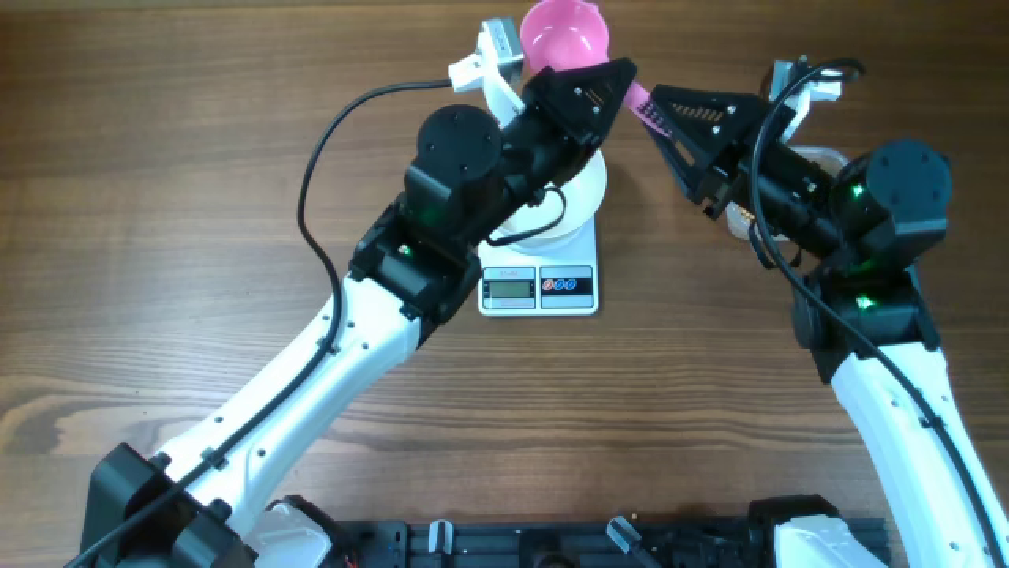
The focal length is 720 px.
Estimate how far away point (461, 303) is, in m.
0.544
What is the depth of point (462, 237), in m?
0.501
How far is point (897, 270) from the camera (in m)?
0.530
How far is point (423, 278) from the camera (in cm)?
50.8
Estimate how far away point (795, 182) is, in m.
0.544
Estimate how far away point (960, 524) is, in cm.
42.9
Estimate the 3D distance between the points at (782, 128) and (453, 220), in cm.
25.4
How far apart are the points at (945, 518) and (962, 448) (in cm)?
5.0
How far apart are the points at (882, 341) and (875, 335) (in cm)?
0.6
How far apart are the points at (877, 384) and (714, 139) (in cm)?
20.8
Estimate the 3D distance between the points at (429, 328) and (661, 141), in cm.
25.1
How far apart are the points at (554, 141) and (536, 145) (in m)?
0.014
